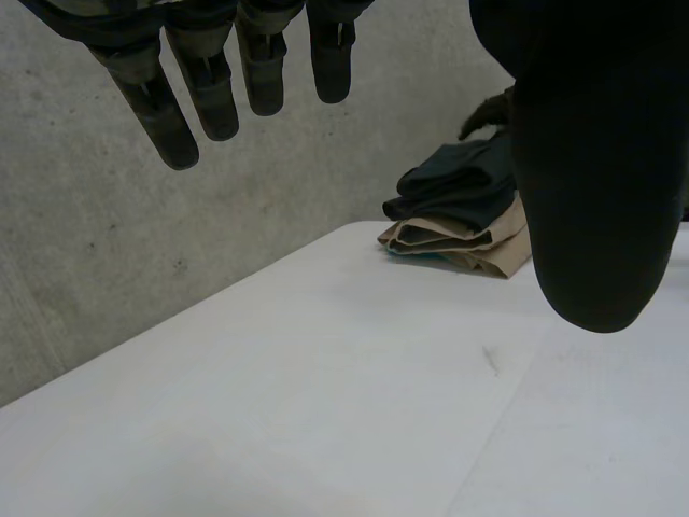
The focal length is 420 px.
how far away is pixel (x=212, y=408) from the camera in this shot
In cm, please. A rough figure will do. I'd say 42 cm.
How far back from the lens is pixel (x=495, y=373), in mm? I'd say 385 mm.
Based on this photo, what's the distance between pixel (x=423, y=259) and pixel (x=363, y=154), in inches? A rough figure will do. It's about 18 in.
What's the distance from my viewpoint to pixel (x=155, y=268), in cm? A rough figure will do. That's 67 cm.
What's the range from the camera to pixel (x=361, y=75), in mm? Depth: 1007 mm.
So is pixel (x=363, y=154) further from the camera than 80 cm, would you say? Yes.
